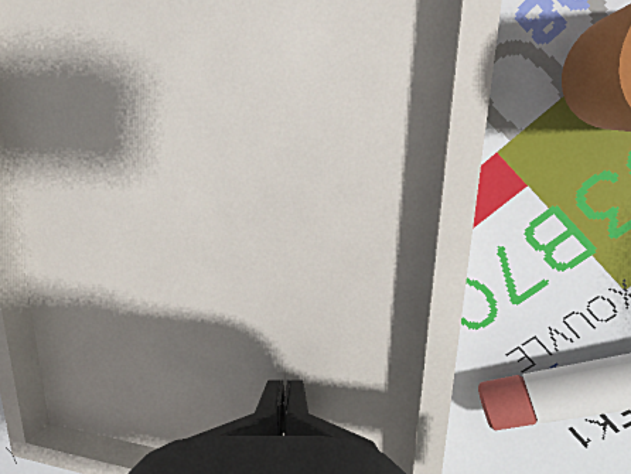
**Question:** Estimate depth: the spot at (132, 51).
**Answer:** approx. 133 mm

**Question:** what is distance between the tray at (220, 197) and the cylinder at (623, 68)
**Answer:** approx. 101 mm

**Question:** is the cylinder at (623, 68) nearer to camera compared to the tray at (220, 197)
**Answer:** yes

